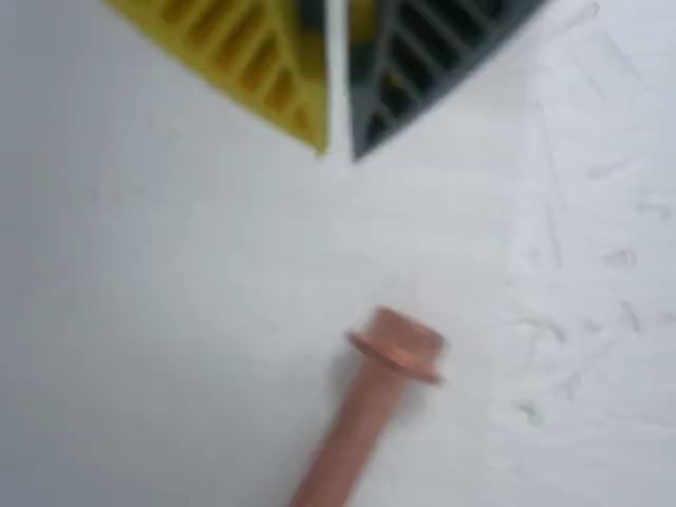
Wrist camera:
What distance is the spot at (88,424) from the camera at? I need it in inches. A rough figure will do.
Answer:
9 inches.
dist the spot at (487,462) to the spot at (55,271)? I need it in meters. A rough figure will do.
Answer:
0.22 meters.
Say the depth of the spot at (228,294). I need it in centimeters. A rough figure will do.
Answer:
22 centimeters.
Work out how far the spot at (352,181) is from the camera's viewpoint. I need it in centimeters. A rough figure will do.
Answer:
22 centimeters.
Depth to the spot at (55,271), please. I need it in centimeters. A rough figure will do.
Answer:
23 centimeters.
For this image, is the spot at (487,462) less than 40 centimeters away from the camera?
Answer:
Yep.
